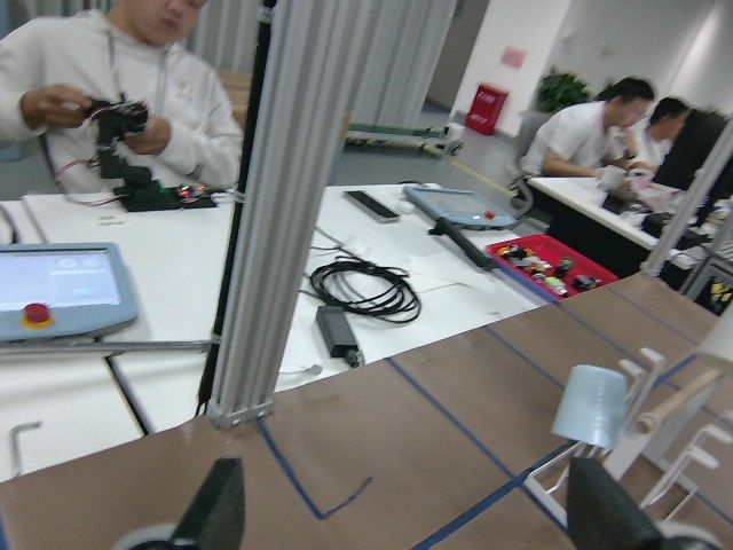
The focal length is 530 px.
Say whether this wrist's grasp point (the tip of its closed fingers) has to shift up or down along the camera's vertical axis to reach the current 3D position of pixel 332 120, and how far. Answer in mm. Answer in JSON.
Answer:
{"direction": "up", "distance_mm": 178}

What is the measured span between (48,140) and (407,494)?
886 millimetres

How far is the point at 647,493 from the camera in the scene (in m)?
0.582

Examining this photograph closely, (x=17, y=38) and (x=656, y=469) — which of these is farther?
(x=17, y=38)

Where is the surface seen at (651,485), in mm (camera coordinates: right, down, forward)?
(314, 232, 591)

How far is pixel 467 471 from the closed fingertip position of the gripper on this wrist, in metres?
0.415

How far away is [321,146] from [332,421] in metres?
0.280

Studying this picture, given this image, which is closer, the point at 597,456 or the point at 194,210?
the point at 597,456

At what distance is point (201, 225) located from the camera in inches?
35.12

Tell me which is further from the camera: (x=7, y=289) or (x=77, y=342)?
(x=7, y=289)

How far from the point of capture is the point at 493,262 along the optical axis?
38.95 inches

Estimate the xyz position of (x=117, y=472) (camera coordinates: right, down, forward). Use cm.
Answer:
(-21.2, 16.4, 44.5)

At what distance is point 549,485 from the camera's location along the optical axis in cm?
55.5

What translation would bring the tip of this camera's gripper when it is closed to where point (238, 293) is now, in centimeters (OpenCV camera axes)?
(-12.5, -4.3, 29.8)

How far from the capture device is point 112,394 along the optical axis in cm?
54.4

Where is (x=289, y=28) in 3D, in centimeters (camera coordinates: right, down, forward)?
(-5.5, -17.1, 36.5)

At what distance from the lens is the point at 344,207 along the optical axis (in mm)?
1021

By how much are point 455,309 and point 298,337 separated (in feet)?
1.040

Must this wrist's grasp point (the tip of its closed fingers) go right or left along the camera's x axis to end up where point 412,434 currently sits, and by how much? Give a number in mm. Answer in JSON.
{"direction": "right", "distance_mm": 33}

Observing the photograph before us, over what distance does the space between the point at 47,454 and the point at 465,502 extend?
384 millimetres

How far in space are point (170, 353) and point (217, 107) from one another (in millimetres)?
619

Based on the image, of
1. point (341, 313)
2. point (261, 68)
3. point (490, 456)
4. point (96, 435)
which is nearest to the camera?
point (261, 68)

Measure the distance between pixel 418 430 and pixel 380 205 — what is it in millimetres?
571

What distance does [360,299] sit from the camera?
2.853 feet

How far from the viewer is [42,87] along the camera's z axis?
0.933 meters

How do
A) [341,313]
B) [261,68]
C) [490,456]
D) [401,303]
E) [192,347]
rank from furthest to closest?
[401,303]
[341,313]
[192,347]
[490,456]
[261,68]

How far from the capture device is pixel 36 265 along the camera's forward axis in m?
0.693
